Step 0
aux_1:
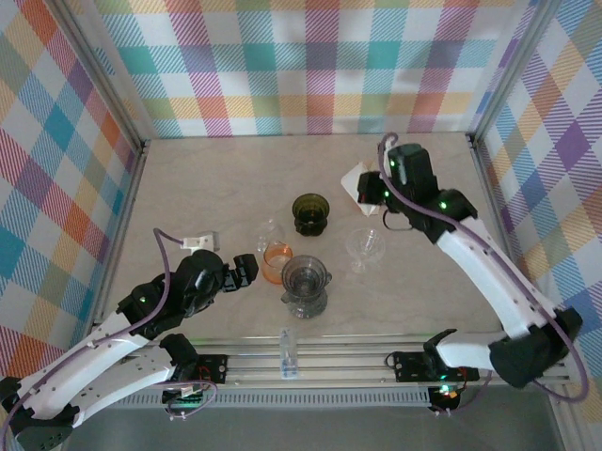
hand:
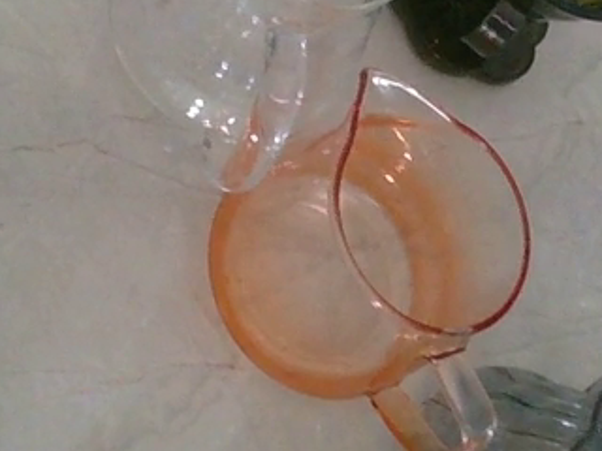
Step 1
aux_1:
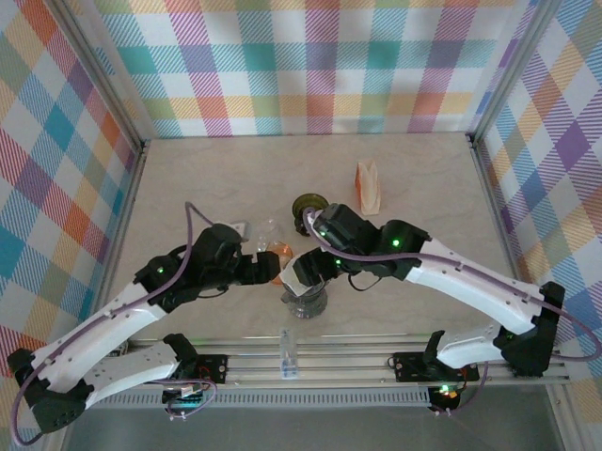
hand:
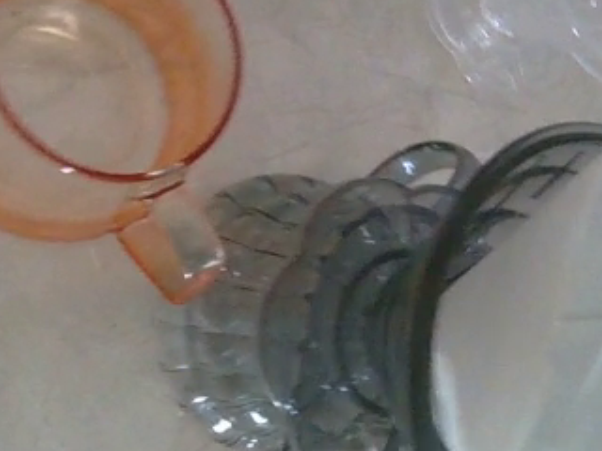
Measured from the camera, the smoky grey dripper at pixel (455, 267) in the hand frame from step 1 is 15 centimetres away.
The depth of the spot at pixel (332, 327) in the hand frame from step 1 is 21 centimetres.
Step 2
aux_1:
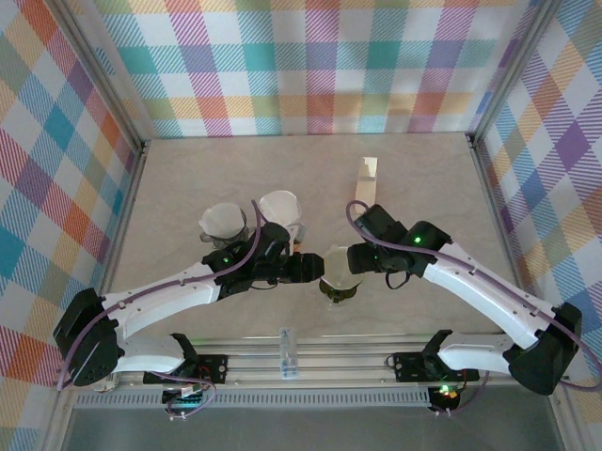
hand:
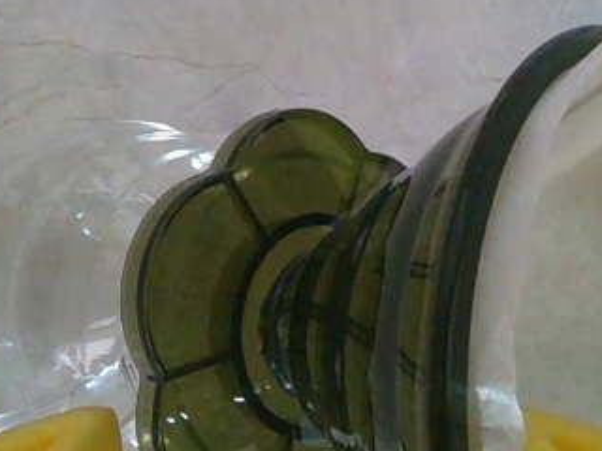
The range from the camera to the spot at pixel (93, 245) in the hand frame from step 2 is 24 centimetres.
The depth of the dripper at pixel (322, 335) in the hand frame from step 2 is 13 centimetres.
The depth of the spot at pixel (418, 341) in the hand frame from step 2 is 9 centimetres.
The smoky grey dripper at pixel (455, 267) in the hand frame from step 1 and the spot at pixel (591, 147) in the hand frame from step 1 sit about 5 centimetres from each other.
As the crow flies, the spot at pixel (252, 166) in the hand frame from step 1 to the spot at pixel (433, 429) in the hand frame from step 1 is 19 centimetres.
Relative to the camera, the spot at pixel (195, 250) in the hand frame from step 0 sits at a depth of 29 centimetres.
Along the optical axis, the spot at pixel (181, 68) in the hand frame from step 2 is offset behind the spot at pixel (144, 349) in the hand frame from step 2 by 12 centimetres.
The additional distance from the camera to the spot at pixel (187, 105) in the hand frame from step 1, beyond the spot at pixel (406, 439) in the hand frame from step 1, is 16 centimetres.
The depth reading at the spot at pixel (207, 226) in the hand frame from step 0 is 29 centimetres.
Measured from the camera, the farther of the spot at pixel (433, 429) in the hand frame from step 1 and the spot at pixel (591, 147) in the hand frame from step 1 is the spot at pixel (591, 147) in the hand frame from step 1.
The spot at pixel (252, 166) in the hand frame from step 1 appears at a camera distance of 31 centimetres.
